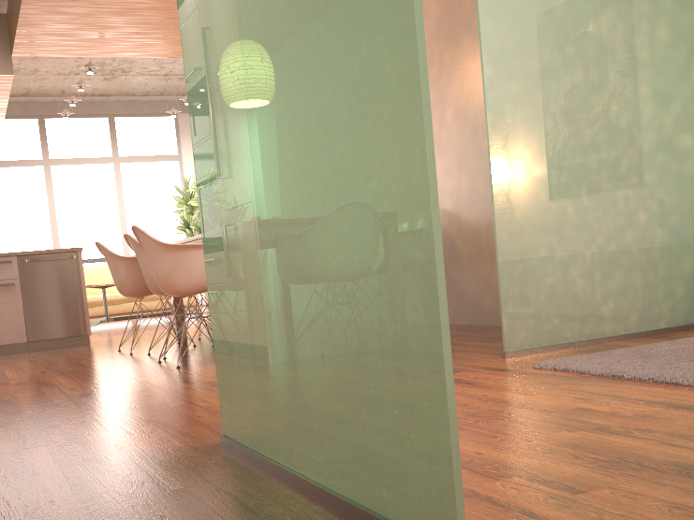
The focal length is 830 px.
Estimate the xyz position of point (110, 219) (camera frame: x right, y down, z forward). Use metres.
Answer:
(-3.60, -0.62, 12.62)

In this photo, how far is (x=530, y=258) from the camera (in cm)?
393

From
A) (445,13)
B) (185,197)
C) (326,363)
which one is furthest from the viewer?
(185,197)

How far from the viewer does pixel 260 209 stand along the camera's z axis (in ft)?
6.45

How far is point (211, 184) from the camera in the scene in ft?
7.60

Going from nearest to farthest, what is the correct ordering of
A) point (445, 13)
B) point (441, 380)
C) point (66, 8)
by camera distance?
point (441, 380), point (445, 13), point (66, 8)

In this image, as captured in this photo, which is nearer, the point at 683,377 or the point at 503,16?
the point at 683,377

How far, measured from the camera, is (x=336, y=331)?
1.63 metres

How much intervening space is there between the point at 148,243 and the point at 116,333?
445cm

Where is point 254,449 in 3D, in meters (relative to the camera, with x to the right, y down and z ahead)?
(-0.25, 0.51, 2.18)

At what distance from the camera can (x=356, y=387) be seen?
1.56m

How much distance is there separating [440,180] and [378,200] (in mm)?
4762

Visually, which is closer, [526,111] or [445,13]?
[526,111]

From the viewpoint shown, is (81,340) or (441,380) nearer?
(441,380)

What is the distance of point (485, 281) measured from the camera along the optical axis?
5693 mm

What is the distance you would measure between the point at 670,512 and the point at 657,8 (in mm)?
3451

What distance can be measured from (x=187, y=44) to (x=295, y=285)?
0.95 meters

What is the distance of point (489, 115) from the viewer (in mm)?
3865

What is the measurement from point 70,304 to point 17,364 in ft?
4.54

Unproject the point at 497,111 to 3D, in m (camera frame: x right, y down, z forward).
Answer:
(0.69, -0.67, 3.89)

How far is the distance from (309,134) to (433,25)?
184 inches

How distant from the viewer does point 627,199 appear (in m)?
4.19

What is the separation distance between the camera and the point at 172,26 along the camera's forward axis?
7.63 m
